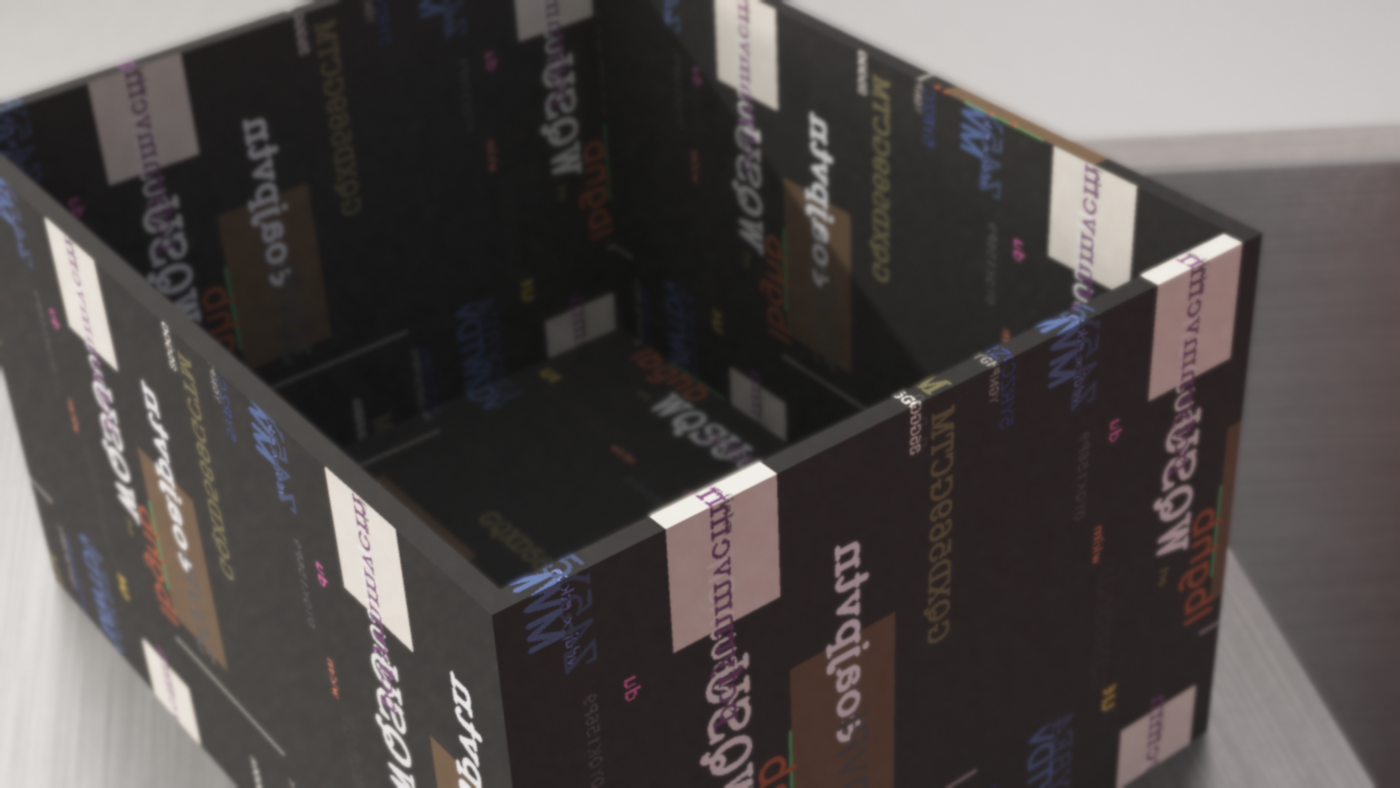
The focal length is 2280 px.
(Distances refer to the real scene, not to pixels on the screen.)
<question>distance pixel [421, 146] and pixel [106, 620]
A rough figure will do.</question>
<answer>8 cm</answer>
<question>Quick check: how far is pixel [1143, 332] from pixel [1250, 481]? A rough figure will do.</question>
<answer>22 cm</answer>
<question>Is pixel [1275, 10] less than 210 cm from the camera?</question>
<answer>no</answer>
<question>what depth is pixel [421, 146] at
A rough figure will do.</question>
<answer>34 cm</answer>
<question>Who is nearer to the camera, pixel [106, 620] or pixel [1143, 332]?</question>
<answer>pixel [1143, 332]</answer>
